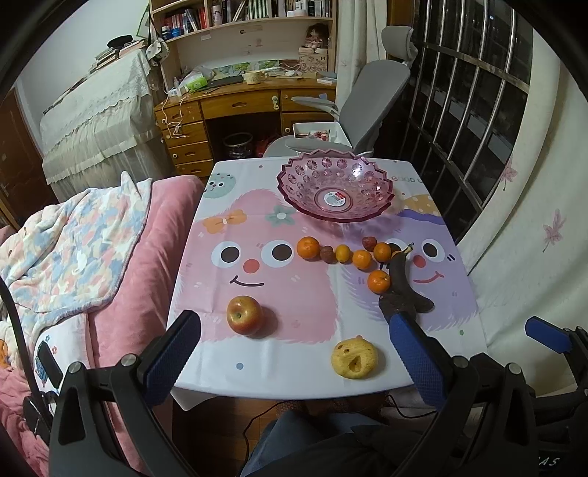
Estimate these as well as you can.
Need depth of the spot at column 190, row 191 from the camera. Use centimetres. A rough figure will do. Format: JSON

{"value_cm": 83}

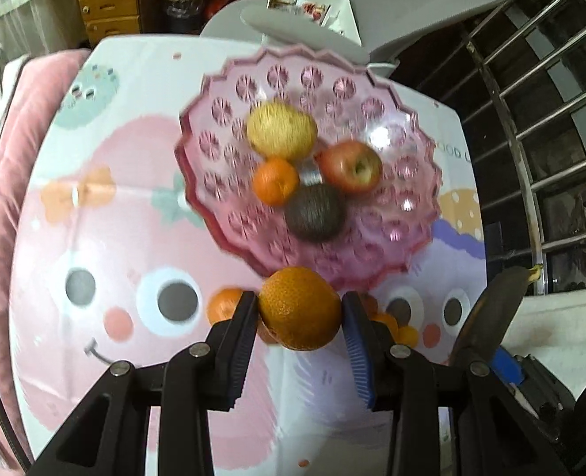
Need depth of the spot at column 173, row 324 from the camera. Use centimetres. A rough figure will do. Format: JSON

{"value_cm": 24}

